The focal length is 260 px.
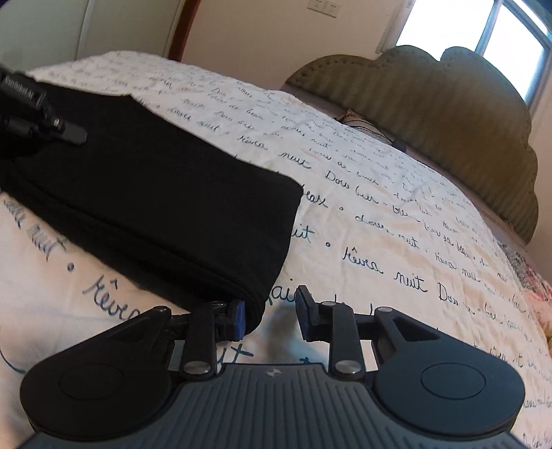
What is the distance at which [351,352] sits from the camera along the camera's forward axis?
6.4 cm

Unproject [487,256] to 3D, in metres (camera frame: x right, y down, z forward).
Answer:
(0.416, 0.043, 0.375)

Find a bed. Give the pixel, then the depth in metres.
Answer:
(397,221), 0.311 metres

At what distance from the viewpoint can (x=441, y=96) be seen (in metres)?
1.070

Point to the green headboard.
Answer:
(449, 114)

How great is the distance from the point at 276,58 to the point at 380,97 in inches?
24.50

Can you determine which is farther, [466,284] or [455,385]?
[466,284]

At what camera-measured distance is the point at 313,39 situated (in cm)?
111.6

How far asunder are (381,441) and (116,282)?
0.143 meters

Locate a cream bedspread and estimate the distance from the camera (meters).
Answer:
(380, 193), 0.358 meters

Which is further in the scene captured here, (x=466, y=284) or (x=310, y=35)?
(x=310, y=35)

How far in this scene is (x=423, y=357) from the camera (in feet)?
0.177

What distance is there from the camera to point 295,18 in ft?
3.477

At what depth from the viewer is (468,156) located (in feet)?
3.953

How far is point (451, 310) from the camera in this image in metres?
0.220

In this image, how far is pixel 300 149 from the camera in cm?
37.3

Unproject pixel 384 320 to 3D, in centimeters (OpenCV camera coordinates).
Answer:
(3.8, 3.0, 8.0)

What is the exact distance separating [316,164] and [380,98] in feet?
3.874

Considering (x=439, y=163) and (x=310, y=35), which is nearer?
(x=310, y=35)

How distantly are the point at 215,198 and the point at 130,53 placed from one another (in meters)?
0.796
